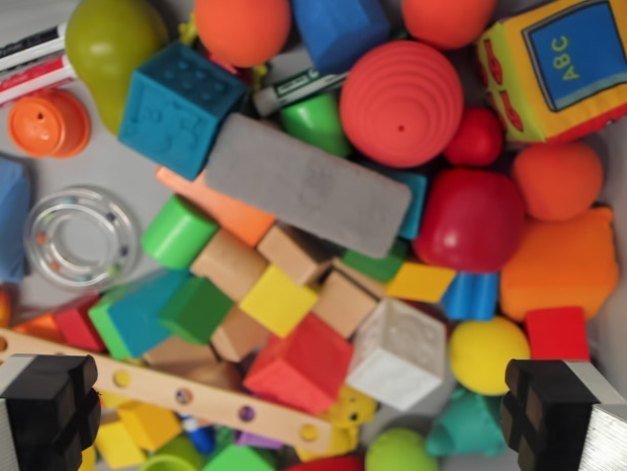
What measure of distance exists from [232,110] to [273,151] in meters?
0.04

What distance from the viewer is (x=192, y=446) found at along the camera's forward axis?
45.9 centimetres

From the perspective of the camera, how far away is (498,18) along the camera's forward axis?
358 mm

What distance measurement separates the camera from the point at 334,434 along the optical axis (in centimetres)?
43.0

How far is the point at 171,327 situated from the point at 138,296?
0.04 meters

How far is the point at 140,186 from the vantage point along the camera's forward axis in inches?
15.99

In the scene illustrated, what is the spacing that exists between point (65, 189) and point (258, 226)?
0.15 meters

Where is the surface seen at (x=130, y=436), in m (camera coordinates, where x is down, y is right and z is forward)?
(0.170, -0.154, 0.440)

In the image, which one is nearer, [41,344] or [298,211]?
[298,211]

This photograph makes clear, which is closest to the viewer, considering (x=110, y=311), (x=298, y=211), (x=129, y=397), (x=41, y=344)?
(x=298, y=211)

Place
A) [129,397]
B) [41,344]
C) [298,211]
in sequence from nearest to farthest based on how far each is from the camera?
1. [298,211]
2. [41,344]
3. [129,397]

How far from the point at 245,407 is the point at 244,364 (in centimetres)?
4.9

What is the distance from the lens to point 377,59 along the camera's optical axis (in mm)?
317

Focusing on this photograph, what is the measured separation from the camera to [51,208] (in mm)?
403

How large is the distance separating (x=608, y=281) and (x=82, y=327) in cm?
40.2

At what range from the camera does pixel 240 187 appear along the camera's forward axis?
0.33m

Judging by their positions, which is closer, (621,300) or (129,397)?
(621,300)

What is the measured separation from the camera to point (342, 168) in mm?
322

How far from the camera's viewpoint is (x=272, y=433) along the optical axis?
39.7 cm

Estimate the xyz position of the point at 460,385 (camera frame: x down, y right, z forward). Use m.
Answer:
(0.129, 0.127, 0.441)

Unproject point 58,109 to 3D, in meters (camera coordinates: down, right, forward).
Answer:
(-0.088, -0.178, 0.364)

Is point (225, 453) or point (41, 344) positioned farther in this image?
point (225, 453)

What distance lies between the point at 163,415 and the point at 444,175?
0.982ft
